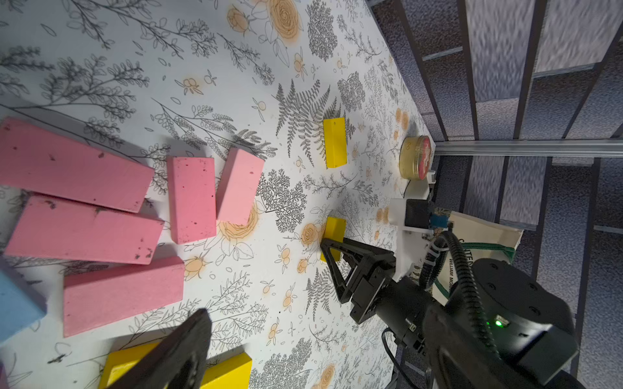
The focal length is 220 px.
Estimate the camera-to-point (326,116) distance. 28.9 centimeters.
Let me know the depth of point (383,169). 44.2 centimeters.
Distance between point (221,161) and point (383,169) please 33.5 centimeters.
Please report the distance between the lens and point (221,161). 19.1 centimeters.
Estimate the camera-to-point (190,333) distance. 8.4 centimeters.
